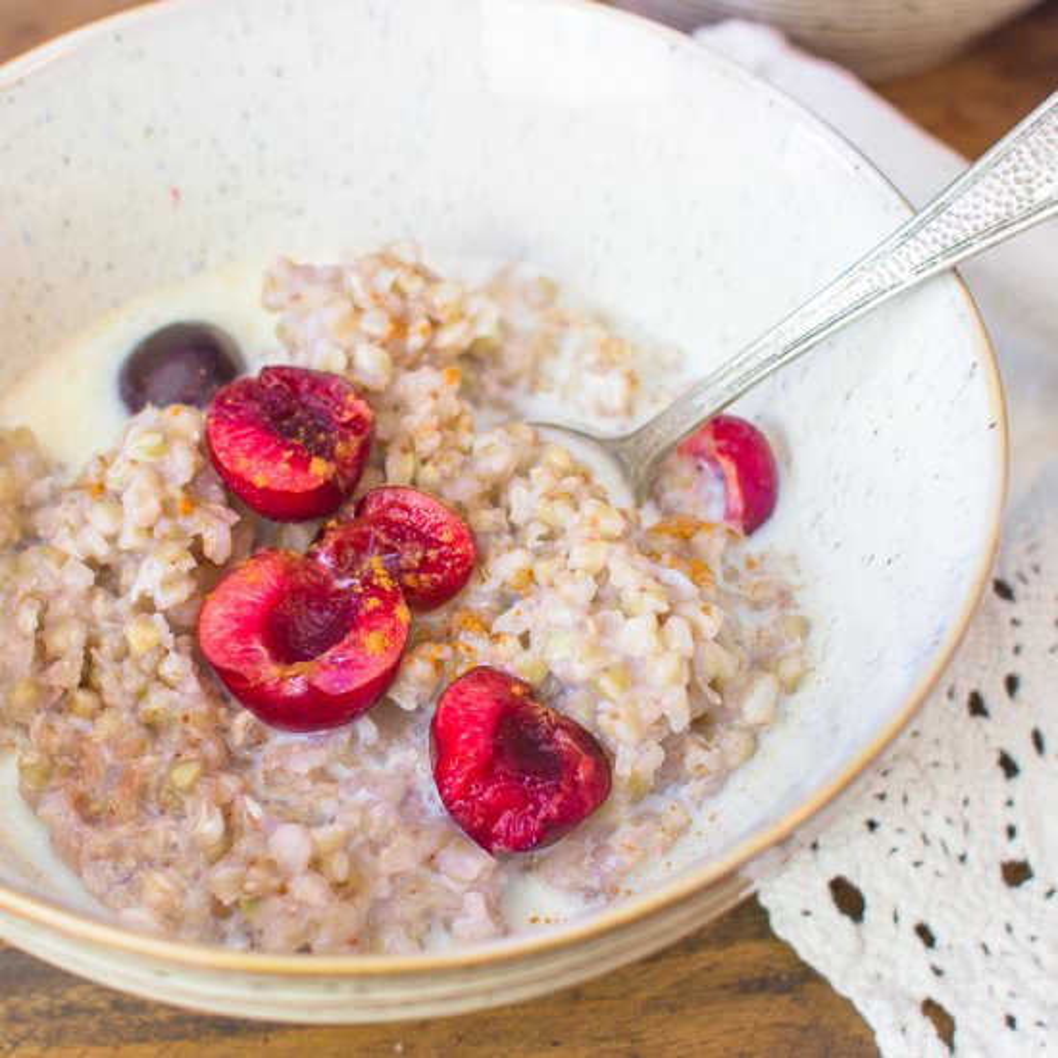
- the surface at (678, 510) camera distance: 28.8 cm
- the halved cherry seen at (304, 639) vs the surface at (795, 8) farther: the surface at (795, 8)
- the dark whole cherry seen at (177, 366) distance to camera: 29.1 cm
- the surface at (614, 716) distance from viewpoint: 25.3 cm
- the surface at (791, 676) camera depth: 26.8 cm
